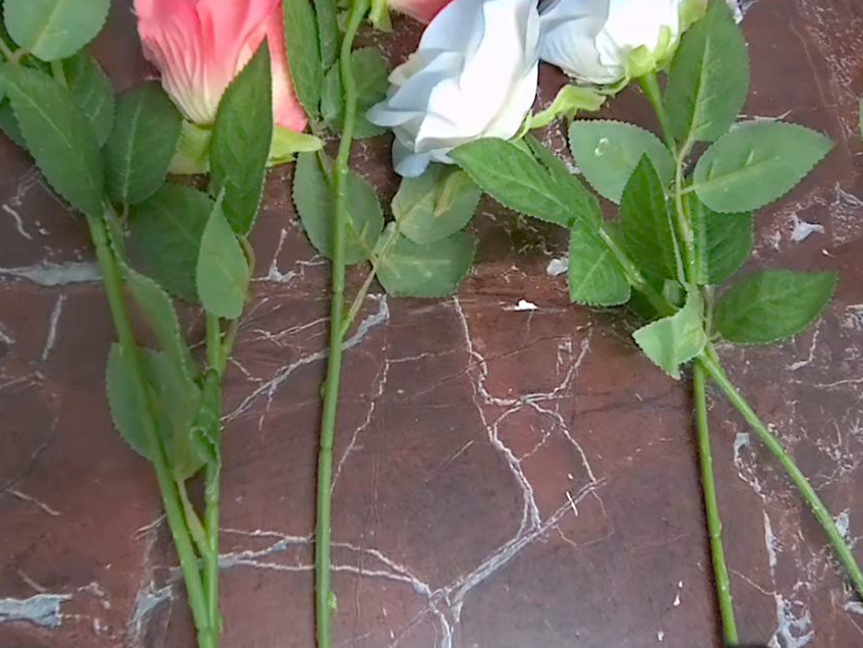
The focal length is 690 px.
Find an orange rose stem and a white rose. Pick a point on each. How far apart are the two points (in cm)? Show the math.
Orange rose stem: pixel (357, 12), depth ≈ 29.0 cm
White rose: pixel (466, 84), depth ≈ 25.0 cm
Difference across the image ≈ 5.7 cm
Depth difference = 29.0 - 25.0 = 4.0 cm
Straight-line distance = √(difference across the image² + depth difference²) = √(5.7² + 4.0²) = 7.0 cm
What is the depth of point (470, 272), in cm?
29.8
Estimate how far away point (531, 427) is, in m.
0.288
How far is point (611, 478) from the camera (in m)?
0.294
